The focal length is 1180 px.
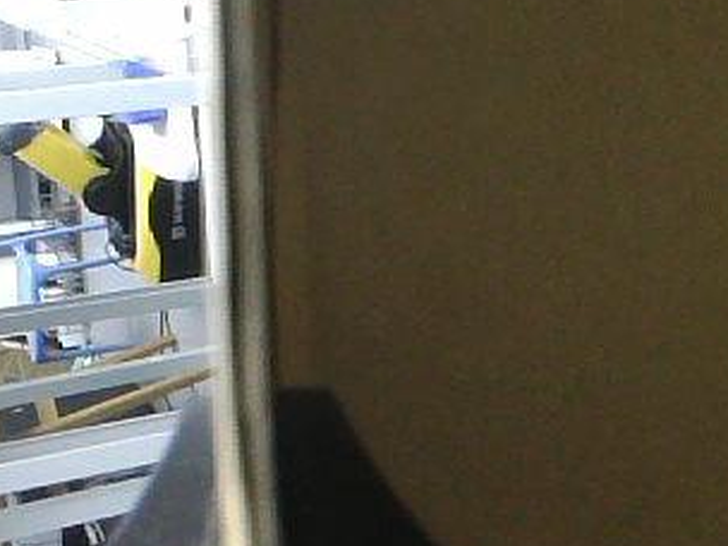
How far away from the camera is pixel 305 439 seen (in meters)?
0.106

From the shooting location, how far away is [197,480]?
9.8 centimetres

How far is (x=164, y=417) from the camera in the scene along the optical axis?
1956 mm

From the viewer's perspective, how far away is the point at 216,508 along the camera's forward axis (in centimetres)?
9.4
